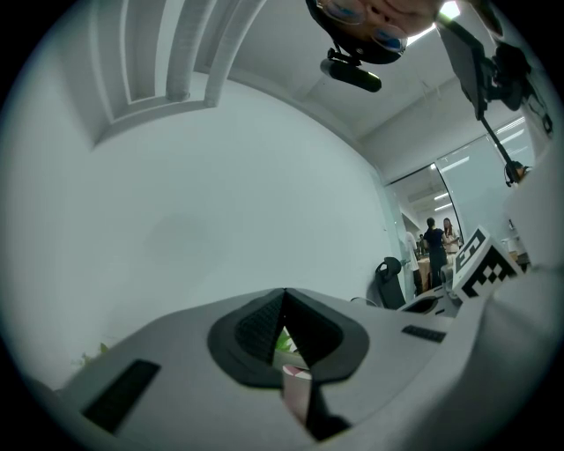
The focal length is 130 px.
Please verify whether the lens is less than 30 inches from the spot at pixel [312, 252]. yep
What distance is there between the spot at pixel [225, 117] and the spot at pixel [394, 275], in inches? approximately 66.5 inches
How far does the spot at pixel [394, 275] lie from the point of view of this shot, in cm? approximately 92.0 centimetres
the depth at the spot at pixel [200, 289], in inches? approximately 13.7 inches
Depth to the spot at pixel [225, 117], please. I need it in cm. approximately 56.5 centimetres
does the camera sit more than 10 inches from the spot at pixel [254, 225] yep
